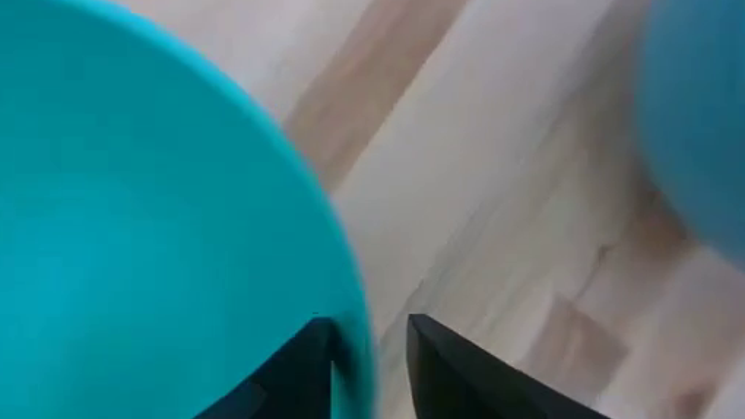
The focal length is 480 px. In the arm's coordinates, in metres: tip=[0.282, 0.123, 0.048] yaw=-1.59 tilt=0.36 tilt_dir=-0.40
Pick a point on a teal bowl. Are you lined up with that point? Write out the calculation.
Teal bowl: pixel (100, 248)
Where the gripper would land: (367, 337)
Error right in the picture: about -0.072 m
Error up in the picture: about 0.021 m
Picture right, in the arm's axes = (cos(yaw), sin(yaw)) = (cos(-1.59), sin(-1.59)) = (-0.019, -1.000)
Picture up, in the arm's axes = (-sin(yaw), cos(yaw)) = (1.000, -0.019)
Move = error right * picture right + error up * picture up = -0.072 * (-0.019, -1.000) + 0.021 * (1.000, -0.019) = (0.022, 0.072) m
New position = tip + move = (0.282, 0.123) + (0.022, 0.072) = (0.304, 0.195) m
Distance to move = sqrt(0.022^2 + 0.072^2) = 0.075 m
Lined up (within 0.02 m)? 0.075 >= 0.02, so no
